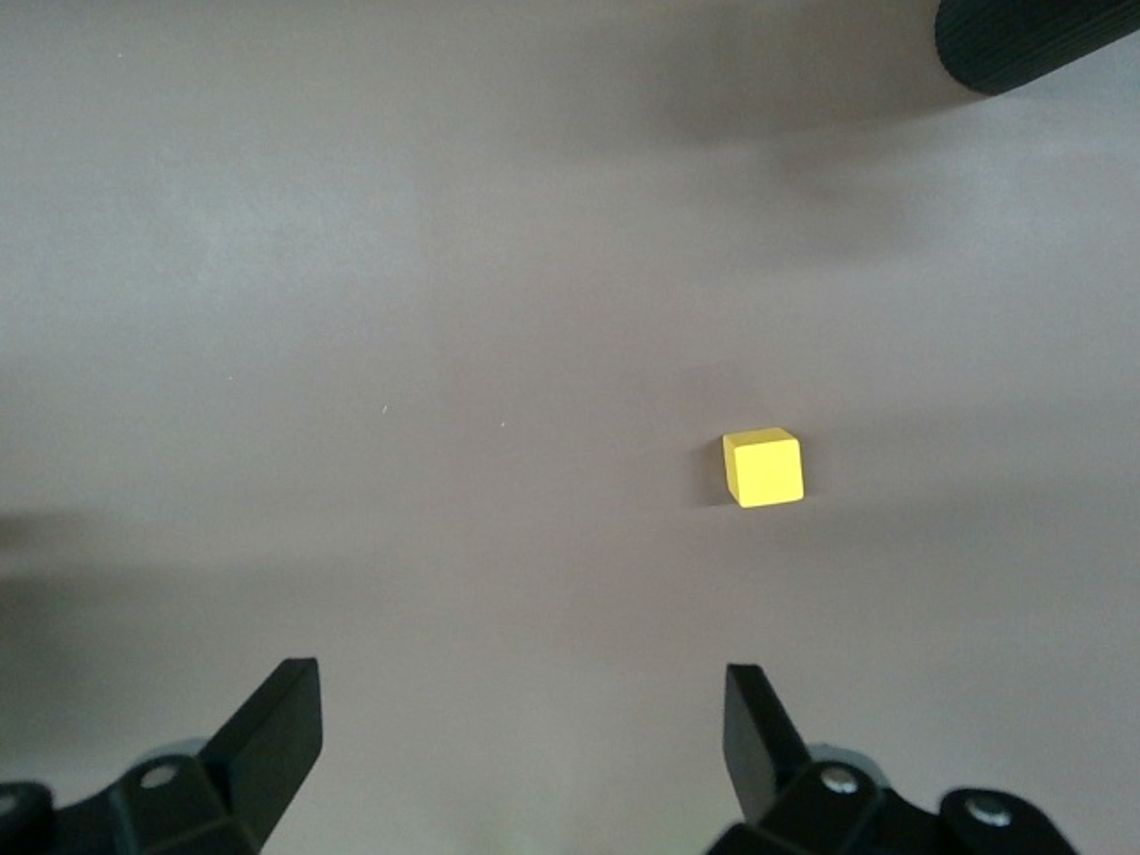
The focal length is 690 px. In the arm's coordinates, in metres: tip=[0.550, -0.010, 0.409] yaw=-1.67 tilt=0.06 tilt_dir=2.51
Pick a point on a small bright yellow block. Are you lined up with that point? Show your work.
Small bright yellow block: pixel (761, 458)
Where the gripper would land: (570, 420)
Error right in the picture ≈ 0.147 m
Error up in the picture ≈ -0.025 m
Picture right, in the arm's axes = (cos(yaw), sin(yaw)) = (cos(-1.67), sin(-1.67)) = (-0.099, -0.995)
Picture up, in the arm's axes = (-sin(yaw), cos(yaw)) = (0.995, -0.099)
Move = error right × picture right + error up × picture up = 0.147 × (-0.099, -0.995) + (-0.025) × (0.995, -0.099) = (-0.039, -0.144) m
Target = tip + move = (0.550, -0.010) + (-0.039, -0.144) = (0.511, -0.154) m
Distance to move = √((-0.039)² + (-0.144)²) = 0.149 m
Lined up (within 0.02 m)? 0.149 ≥ 0.02, so no
